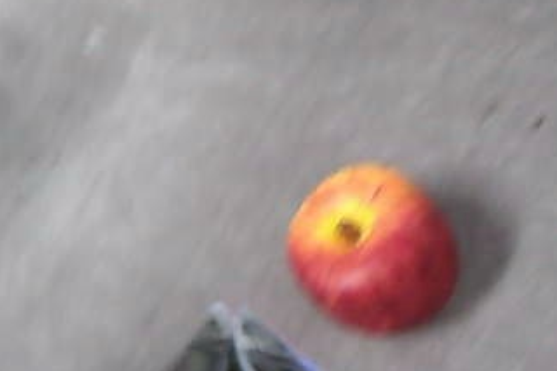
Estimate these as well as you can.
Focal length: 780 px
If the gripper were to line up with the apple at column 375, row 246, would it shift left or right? Right
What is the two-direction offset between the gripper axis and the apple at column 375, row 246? 5.9cm to the right; 6.9cm down
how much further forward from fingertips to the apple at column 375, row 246 17.5cm
